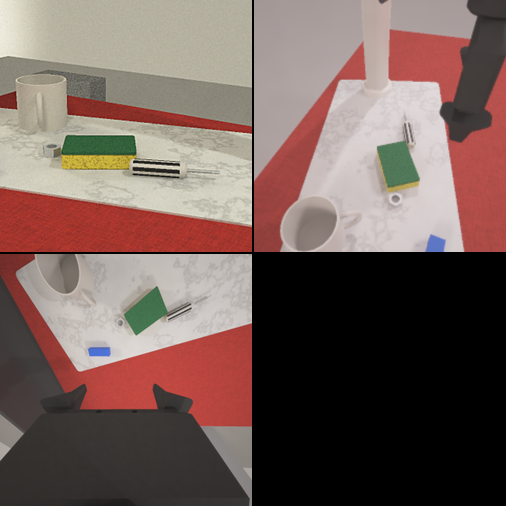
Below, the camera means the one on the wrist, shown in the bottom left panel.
Looking down the gripper's axis, the fingertips are behind the screwdriver at [182, 310] by 225 millimeters.
Distance from the fingertips to the block at [99, 351]: 251 millimeters.
The horizontal offset in the image from the tool tip to the sponge at [146, 311] is 68 millimeters to the right.
Taken left-right from the claw, the screwdriver at [182, 310] is located 169 millimeters to the right.
